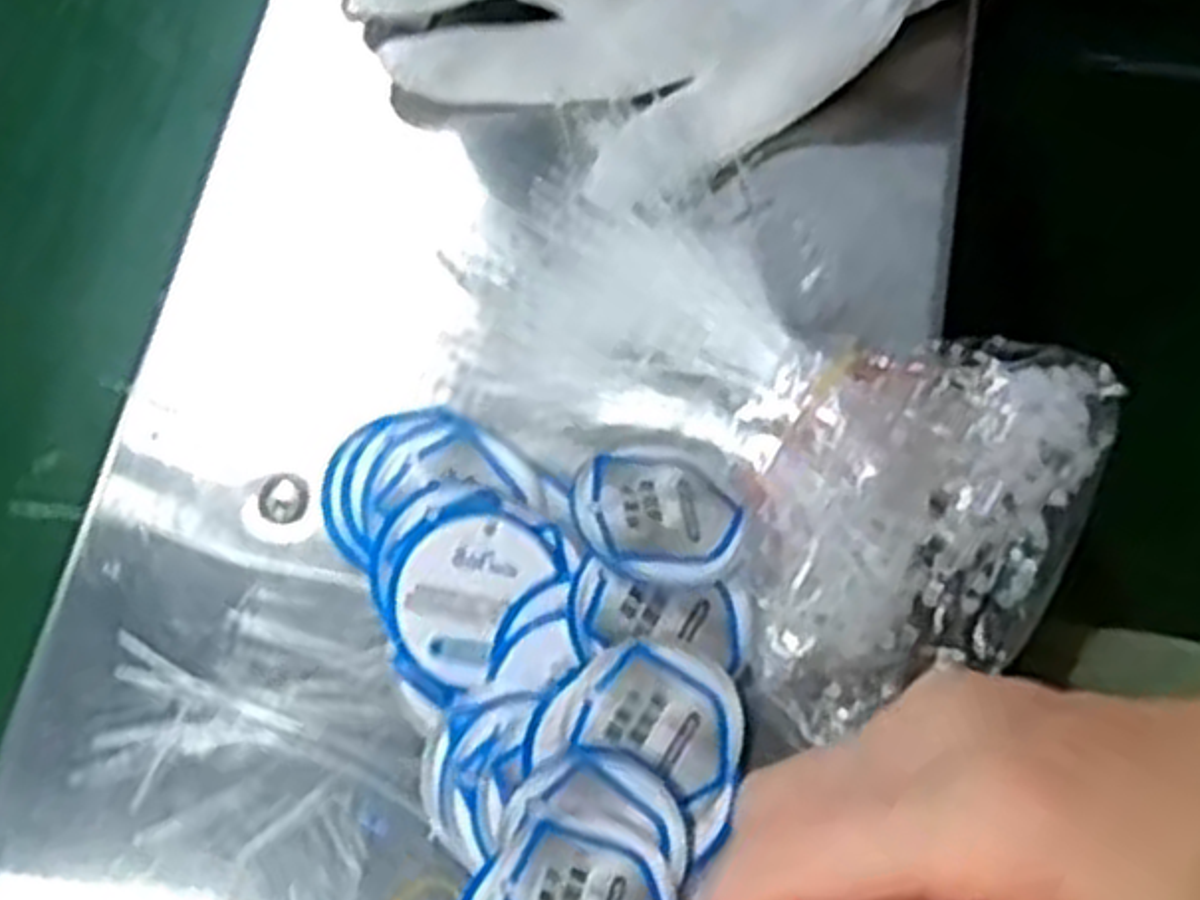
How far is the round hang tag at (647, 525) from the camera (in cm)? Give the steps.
Opposite edges: (573, 517), (745, 517)
Real size ~ 4.8 cm
Apparent size = 745 - 573 = 172 px
Focal length ~ 1430 px
Depth = focal length * real size / apparent size = 1430 * 4.8 / 172 = 39.9 cm
